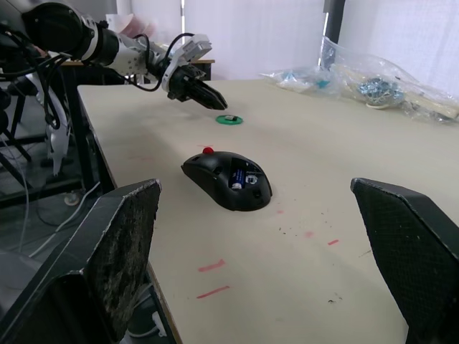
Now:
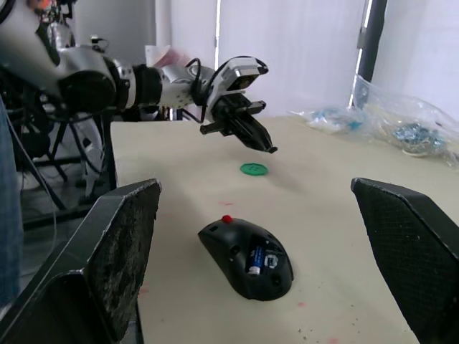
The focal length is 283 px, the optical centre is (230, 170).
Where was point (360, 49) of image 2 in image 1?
[326, 13]
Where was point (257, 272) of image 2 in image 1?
[239, 187]
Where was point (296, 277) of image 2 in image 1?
[274, 194]
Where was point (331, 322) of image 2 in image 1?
[307, 222]
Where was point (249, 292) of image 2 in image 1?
[233, 204]
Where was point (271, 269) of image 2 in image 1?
[252, 184]
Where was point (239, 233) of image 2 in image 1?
[221, 159]
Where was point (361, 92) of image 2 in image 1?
[328, 53]
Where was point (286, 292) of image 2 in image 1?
[266, 204]
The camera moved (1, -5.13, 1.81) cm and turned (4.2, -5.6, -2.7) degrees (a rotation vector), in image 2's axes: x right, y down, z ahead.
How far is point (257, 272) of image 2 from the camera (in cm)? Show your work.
In image 1: (239, 187)
Lens distortion: small
Without the rotation = (239, 187) rotated by (-4.2, 5.6, 2.7) degrees = (266, 209)
Parallax in y = 209 - 272 = -63 px
Pixels from centre = 209 - 170 = 39 px
Depth = (focal length · move down - pixels from centre · move ahead) / parallax = (283 · (-5.13) - 39 · 1.81) / (-63) = (-1451.79 - 70.59) / (-63) = -1522.38 / (-63) = 24.2 cm
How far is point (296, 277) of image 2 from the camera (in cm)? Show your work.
In image 1: (274, 194)
Lens distortion: small
Without the rotation = (274, 194) rotated by (-4.2, 5.6, 2.7) degrees = (302, 219)
Parallax in y = 219 - 277 = -58 px
Pixels from centre = 219 - 170 = 49 px
Depth = (focal length · move down - pixels from centre · move ahead) / parallax = (283 · (-5.13) - 49 · 1.81) / (-58) = (-1451.79 - 88.69) / (-58) = -1540.48 / (-58) = 26.6 cm
